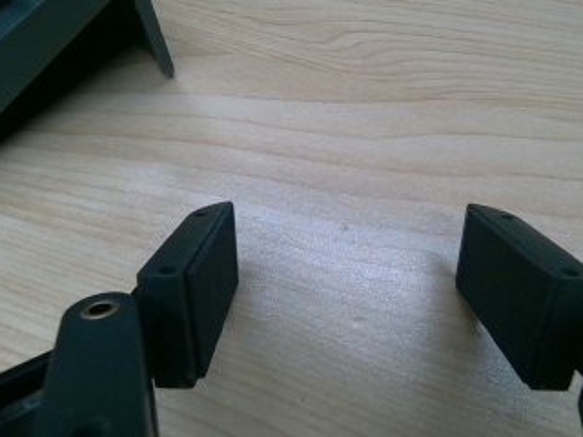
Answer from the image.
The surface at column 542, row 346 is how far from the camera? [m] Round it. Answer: approx. 0.06 m
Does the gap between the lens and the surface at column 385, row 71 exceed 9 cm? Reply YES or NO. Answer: YES
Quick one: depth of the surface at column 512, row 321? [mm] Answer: approx. 71 mm
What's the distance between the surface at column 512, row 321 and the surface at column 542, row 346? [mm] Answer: approx. 7 mm
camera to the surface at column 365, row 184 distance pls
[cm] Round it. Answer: approx. 12 cm
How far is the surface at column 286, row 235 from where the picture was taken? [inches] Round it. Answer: approx. 5 in
